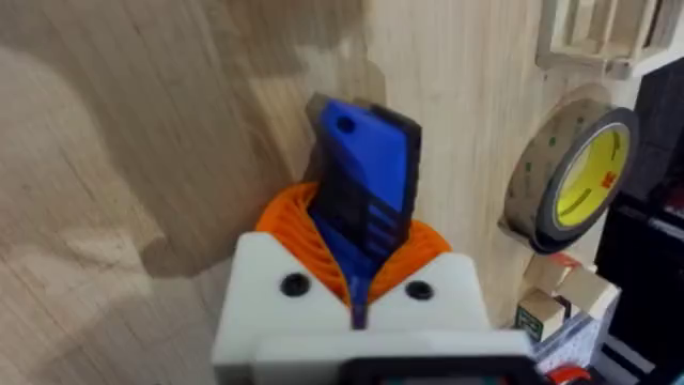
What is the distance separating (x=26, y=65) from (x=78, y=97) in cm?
1.5

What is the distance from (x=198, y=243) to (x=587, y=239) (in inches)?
14.68

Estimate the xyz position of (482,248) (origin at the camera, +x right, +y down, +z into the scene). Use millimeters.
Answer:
(104, 47, 298)

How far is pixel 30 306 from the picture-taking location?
148 mm

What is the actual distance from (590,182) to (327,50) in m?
0.254

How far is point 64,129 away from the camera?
131 millimetres

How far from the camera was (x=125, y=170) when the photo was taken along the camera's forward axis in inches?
5.73

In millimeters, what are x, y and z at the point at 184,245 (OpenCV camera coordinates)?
(-71, 26, 171)

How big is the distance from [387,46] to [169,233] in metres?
0.127

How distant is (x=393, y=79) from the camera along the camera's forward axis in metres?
0.191

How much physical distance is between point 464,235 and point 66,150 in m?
0.235

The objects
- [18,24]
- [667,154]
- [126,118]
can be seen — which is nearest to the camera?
[18,24]

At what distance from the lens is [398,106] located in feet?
0.652

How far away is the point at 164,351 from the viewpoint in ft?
0.618

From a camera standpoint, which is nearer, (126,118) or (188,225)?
(126,118)

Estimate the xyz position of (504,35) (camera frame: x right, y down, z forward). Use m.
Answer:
(0.088, -0.084, 0.217)

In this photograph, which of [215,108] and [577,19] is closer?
[215,108]

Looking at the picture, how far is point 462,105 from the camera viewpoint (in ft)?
0.729

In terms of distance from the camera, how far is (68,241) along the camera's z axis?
14.6cm

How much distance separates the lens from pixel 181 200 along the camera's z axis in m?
0.161

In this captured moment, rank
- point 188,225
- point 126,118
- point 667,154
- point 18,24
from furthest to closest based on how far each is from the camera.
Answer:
1. point 667,154
2. point 188,225
3. point 126,118
4. point 18,24

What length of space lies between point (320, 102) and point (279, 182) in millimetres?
41
